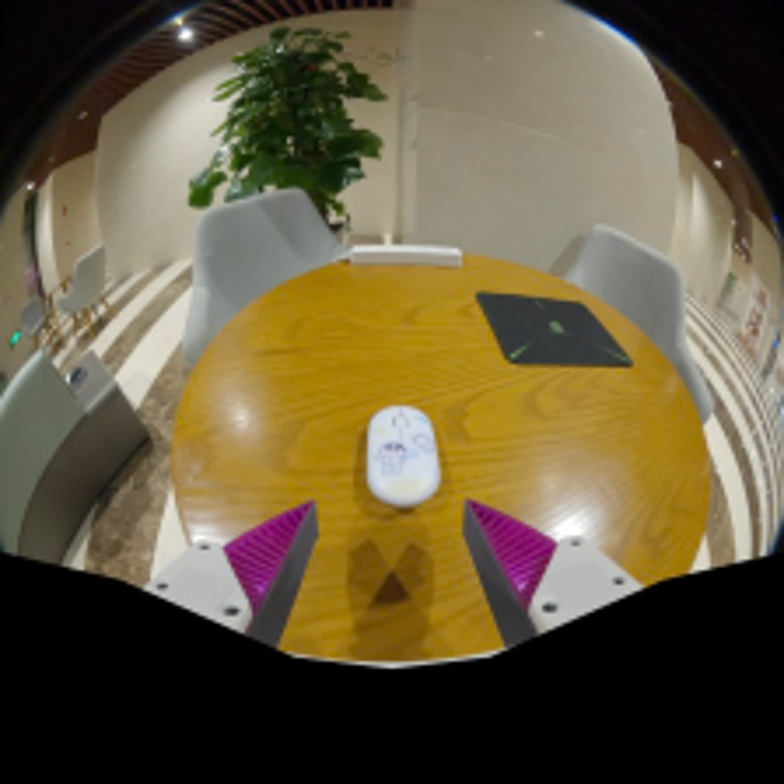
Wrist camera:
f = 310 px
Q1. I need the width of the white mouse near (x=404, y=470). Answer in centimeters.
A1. I'd estimate 5.5 cm.

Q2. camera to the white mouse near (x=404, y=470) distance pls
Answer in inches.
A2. Approximately 9.4 in.

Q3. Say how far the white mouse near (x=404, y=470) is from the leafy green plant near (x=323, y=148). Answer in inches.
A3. Estimated: 65.2 in.

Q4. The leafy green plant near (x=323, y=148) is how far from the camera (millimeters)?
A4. Around 1176 mm.

